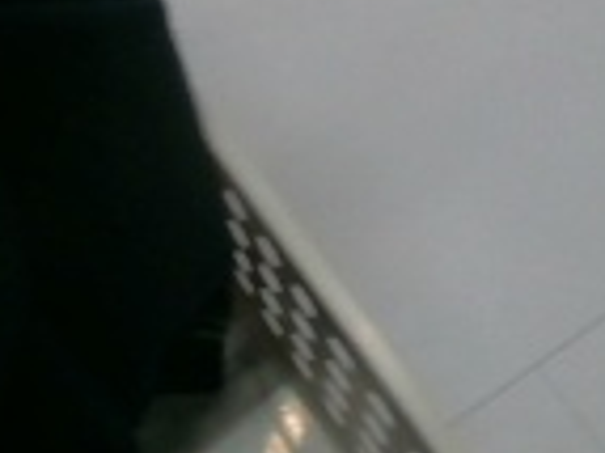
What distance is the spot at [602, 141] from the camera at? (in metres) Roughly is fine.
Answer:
Around 0.31 m.
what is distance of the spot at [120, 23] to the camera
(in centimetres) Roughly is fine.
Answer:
Around 20 cm.
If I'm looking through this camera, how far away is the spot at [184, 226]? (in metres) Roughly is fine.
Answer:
Around 0.21 m.
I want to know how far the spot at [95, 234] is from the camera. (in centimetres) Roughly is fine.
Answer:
Around 20 cm.
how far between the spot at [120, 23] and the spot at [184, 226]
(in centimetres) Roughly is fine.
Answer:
Around 5 cm.
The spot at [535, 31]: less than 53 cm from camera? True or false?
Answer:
True.
